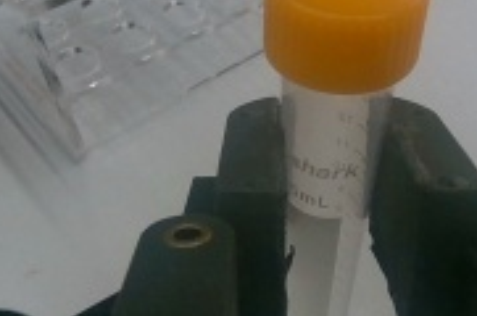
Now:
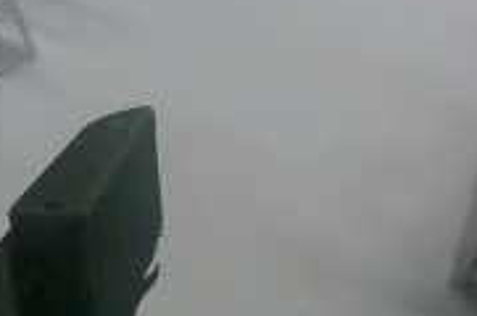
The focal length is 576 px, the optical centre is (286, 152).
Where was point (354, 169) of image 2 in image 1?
out of view
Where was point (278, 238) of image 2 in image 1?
out of view
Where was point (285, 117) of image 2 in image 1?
out of view
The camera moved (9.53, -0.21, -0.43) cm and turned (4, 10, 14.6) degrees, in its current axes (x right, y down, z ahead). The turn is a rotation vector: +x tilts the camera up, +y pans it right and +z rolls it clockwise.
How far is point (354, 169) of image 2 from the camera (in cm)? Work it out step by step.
In image 1: out of view, so can't triangulate
Depth ≈ 23.5 cm
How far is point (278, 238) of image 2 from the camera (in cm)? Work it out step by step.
In image 1: out of view, so can't triangulate
Depth ≈ 21.2 cm
